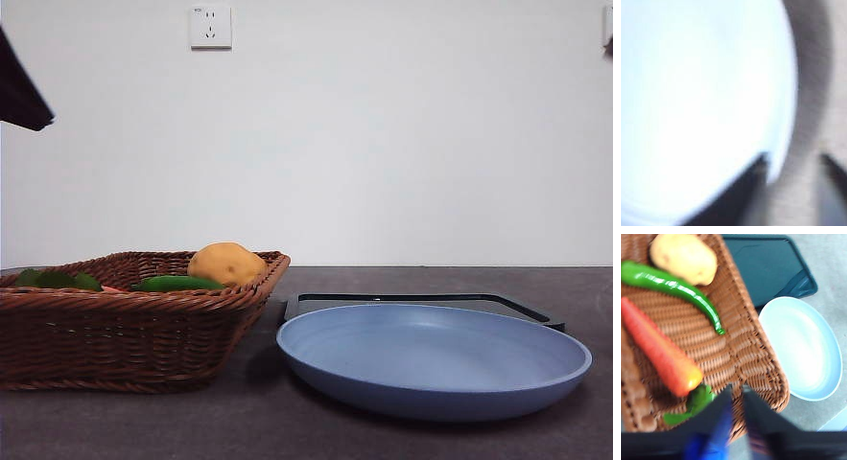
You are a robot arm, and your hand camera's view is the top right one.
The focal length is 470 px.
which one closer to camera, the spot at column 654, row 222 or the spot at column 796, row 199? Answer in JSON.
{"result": "spot at column 796, row 199"}

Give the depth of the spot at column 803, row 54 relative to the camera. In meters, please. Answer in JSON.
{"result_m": 0.238}

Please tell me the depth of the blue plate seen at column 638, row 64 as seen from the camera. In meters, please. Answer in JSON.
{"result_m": 0.292}

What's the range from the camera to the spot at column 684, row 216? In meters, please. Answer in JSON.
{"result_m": 0.274}

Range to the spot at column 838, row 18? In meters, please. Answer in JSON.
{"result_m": 0.228}

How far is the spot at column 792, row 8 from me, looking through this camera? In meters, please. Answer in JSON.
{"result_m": 0.241}

